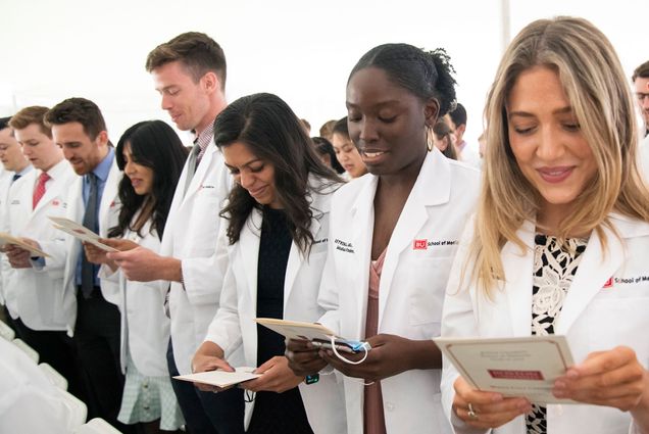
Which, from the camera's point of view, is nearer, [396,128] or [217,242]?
[396,128]

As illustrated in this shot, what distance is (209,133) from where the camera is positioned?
9.05ft

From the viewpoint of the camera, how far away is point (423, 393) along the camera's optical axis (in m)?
1.61

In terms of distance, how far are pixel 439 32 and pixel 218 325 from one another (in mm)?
3967

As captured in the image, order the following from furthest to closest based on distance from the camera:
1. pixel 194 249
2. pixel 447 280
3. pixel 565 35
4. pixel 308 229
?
pixel 194 249 → pixel 308 229 → pixel 447 280 → pixel 565 35

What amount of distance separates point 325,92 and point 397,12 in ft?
3.89

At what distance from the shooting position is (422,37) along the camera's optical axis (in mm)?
5500

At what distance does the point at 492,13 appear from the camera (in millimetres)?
5066

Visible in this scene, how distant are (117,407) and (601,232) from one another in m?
2.94

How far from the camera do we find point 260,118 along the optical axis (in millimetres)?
2043

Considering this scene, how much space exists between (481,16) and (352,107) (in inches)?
152

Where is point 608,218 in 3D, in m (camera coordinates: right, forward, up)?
(0.52, 1.21, 0.00)

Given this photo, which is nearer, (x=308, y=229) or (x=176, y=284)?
(x=308, y=229)

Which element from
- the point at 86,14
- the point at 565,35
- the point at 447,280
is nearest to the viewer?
the point at 565,35

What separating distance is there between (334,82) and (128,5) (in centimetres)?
217

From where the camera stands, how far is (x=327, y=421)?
1.91 m

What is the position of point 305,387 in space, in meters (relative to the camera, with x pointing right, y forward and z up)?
(-0.05, 1.92, -0.49)

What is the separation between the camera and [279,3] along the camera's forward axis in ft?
20.7

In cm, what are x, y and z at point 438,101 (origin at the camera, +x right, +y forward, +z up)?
(30, 173, 30)

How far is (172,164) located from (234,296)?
1062 millimetres

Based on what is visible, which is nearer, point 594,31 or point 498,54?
point 594,31

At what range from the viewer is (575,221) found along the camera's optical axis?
1224mm

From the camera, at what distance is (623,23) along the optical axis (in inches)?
174
